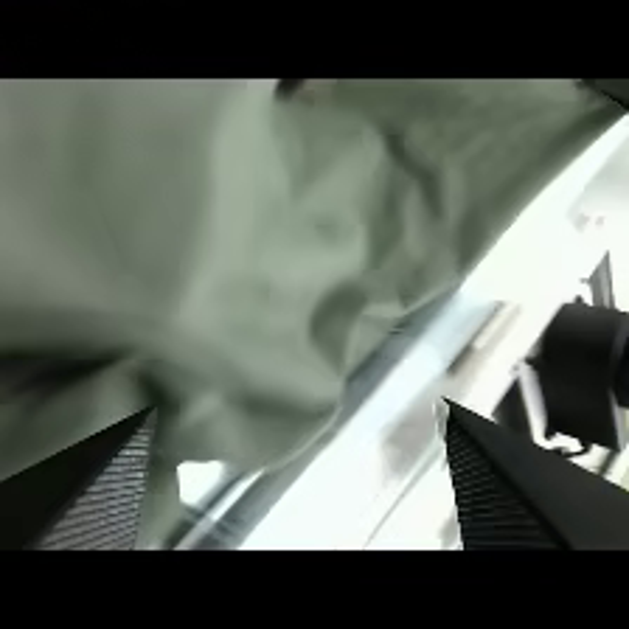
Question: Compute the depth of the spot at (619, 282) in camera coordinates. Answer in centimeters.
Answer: 81.6

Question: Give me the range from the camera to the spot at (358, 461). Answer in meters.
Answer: 0.518

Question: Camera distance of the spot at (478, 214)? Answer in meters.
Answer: 0.572

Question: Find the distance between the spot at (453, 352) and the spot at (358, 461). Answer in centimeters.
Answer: 14.2

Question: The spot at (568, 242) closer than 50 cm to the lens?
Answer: Nope.

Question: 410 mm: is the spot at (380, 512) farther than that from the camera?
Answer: Yep.

